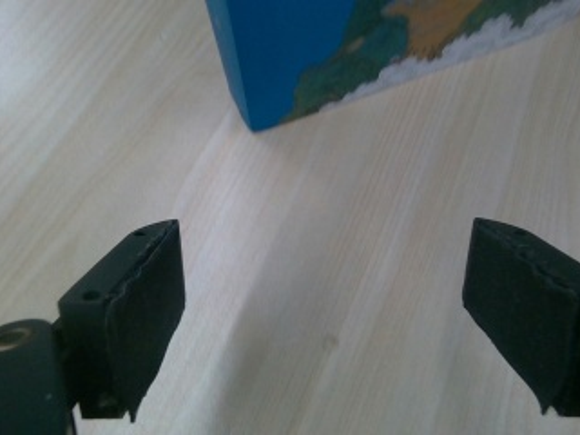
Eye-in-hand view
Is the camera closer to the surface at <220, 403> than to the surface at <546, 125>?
yes

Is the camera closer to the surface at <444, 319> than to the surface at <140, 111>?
yes

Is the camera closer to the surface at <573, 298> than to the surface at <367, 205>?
yes

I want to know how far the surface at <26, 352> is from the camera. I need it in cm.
The depth is 6.0 cm.

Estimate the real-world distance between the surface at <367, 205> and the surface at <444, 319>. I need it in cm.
Looks like 5.3 cm.

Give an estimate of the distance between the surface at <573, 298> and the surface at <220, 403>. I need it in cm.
About 11.6 cm apart.

